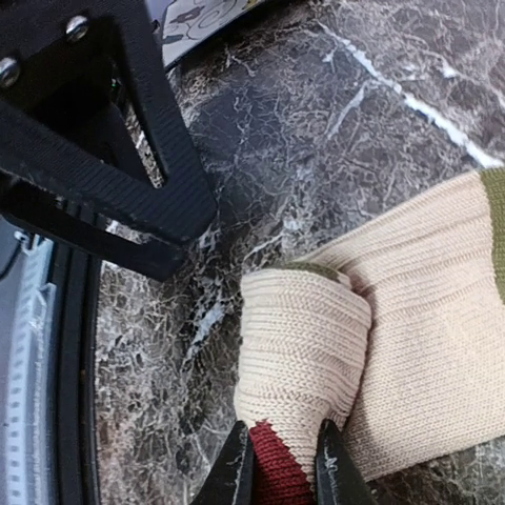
camera to the beige knit sock at <489, 284> distance pls
Use mm. Digits only. 92
In the camera on the hand, the beige knit sock at <489, 284> is how much up or down from the gripper center line? Use mm. Digits only. Positive means down. -40
The beige knit sock at <489, 284> sideways from the fingers: how far? Use mm. Digits only. Count right as positive. 58
